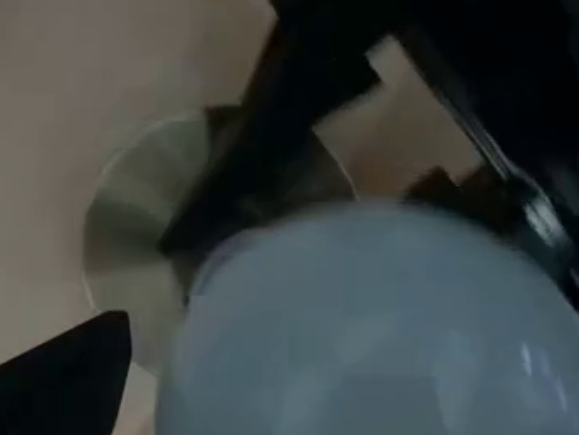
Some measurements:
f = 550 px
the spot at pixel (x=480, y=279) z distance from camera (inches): 2.8
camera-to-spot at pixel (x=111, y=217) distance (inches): 7.5
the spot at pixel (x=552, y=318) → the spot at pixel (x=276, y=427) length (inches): 1.5
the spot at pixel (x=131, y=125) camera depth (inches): 7.5
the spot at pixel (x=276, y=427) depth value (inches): 2.7
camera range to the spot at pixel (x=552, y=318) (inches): 2.9
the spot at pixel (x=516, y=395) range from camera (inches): 2.6
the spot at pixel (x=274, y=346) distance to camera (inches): 2.8
